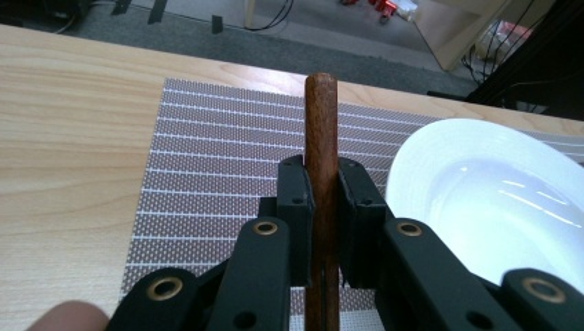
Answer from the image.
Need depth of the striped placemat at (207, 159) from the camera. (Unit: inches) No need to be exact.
About 7 inches
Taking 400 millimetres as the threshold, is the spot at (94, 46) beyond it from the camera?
Nope
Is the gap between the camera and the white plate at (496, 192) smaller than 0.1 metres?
Nope
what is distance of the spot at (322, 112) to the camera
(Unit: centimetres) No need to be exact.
About 10 centimetres
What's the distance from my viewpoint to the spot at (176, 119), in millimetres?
About 191 millimetres
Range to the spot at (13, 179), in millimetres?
About 144 millimetres
